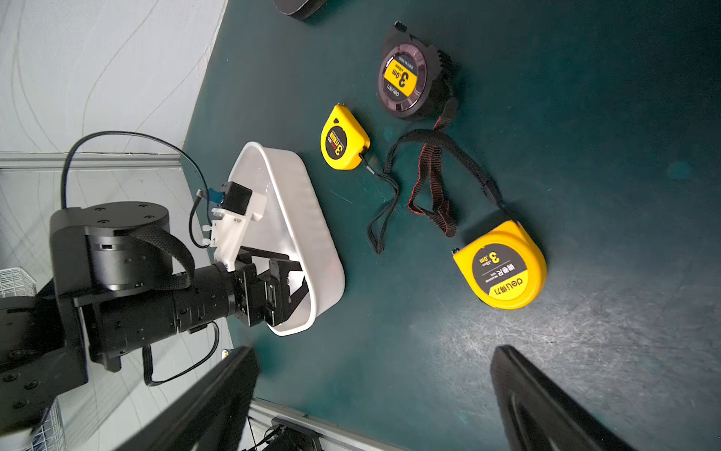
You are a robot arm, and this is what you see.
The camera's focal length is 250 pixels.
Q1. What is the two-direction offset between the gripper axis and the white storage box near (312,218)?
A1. 7.5 cm left and 5.9 cm down.

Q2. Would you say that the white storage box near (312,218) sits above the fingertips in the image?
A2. Yes.

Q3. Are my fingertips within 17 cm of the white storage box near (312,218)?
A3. No.

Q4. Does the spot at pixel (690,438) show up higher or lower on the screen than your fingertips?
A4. Lower.

